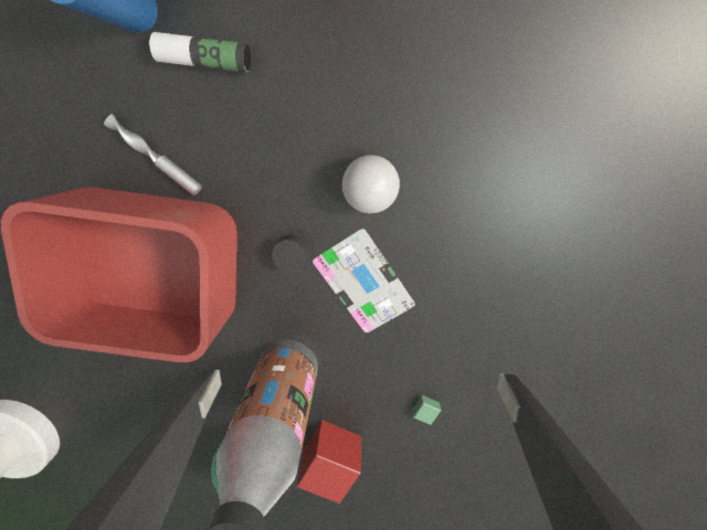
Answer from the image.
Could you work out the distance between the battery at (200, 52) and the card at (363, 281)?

8.3 inches

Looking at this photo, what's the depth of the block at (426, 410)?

14.6 inches

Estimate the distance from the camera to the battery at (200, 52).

10.4 inches

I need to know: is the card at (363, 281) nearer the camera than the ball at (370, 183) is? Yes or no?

no

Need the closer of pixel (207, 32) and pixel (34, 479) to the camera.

pixel (207, 32)

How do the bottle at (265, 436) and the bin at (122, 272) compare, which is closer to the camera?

the bottle

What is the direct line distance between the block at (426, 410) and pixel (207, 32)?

14.4 inches

